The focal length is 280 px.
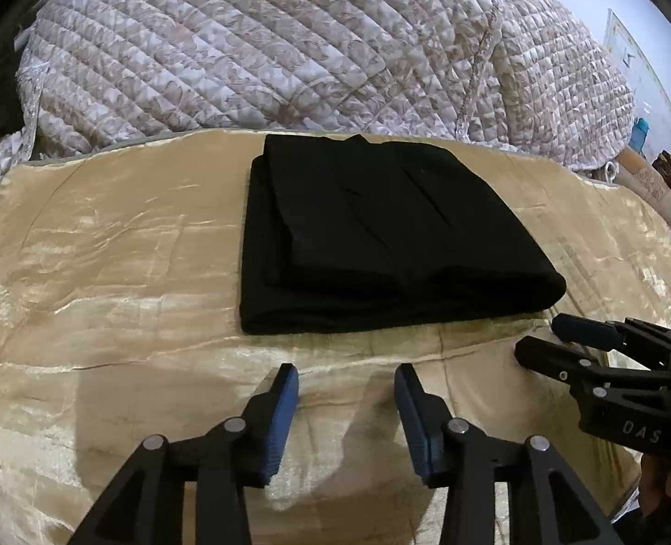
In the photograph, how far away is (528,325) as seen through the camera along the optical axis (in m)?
0.16

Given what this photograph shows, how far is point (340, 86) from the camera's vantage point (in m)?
0.34

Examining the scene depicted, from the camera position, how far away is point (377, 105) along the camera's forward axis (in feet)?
1.26

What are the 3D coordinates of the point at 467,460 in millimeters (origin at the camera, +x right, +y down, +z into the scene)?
(34, 48, 55)

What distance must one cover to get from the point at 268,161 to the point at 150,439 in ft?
0.63

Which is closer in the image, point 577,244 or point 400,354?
point 400,354

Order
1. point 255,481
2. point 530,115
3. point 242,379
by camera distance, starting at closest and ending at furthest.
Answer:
point 255,481 < point 242,379 < point 530,115

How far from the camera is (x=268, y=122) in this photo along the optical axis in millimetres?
356

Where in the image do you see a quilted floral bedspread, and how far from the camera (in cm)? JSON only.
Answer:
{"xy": [280, 58], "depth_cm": 30.5}

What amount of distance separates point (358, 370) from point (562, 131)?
0.72m

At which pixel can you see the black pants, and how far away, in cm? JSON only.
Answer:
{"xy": [386, 237], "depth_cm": 15.6}

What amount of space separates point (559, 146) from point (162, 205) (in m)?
0.76

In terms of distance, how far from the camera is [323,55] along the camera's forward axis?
0.31 m

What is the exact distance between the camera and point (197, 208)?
0.664 feet

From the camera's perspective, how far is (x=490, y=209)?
0.654 feet

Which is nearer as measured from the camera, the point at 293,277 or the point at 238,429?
the point at 238,429

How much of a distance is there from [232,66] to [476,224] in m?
0.37

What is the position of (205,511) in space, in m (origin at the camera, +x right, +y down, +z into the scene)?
(-0.029, 0.051, 0.040)

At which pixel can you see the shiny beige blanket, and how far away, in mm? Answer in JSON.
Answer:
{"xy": [118, 256], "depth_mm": 161}

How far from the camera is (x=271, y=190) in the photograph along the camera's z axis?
18.4 centimetres
